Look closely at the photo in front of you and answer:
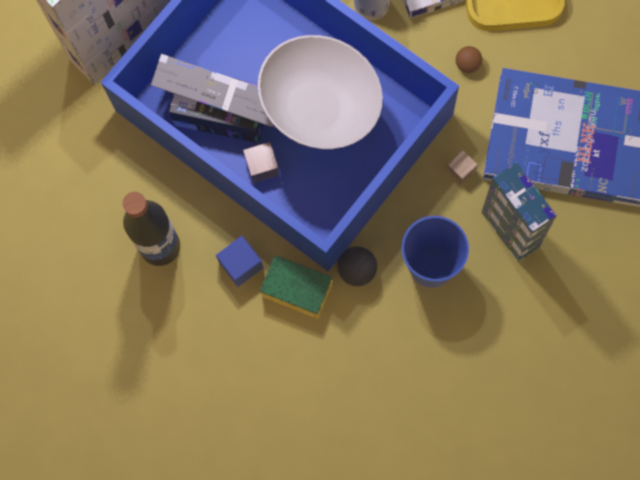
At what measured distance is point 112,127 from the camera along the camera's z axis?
201.6 cm

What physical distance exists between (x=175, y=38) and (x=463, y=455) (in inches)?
28.83

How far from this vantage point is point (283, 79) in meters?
1.91

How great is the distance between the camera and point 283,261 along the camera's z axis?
1.92 meters

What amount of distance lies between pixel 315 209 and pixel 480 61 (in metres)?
0.33

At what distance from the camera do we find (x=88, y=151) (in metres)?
2.01

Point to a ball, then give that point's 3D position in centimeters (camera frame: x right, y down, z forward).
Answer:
(468, 59), at (21.6, -26.3, 198.4)

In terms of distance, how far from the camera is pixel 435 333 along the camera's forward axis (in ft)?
6.32

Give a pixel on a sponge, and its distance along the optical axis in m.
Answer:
(296,286), 1.909 m

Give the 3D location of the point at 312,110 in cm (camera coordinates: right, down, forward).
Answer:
(-1.1, -18.2, 191.4)

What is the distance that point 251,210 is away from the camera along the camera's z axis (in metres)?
1.95

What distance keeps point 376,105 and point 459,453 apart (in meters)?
0.49

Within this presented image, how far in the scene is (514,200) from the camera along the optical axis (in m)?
1.79

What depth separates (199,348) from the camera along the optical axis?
193.1 centimetres

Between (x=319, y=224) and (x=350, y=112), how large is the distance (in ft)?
0.56

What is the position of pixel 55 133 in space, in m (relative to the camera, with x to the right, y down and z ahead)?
(-0.391, -0.157, 2.016)
